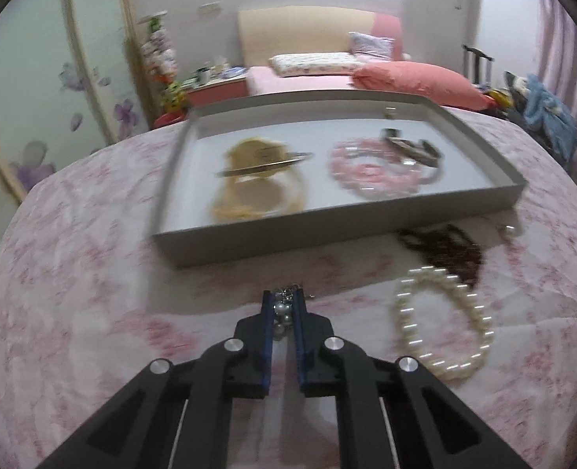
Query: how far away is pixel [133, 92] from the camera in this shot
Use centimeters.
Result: Approximately 134.0 cm.
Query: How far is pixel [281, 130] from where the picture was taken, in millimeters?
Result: 256 mm.
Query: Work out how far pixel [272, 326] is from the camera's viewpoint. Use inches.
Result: I'd say 3.6 in.
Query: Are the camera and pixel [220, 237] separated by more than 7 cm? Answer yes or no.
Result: Yes.
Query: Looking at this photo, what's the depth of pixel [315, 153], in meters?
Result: I'd say 0.222 m.
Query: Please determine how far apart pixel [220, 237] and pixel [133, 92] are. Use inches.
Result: 79.1 in
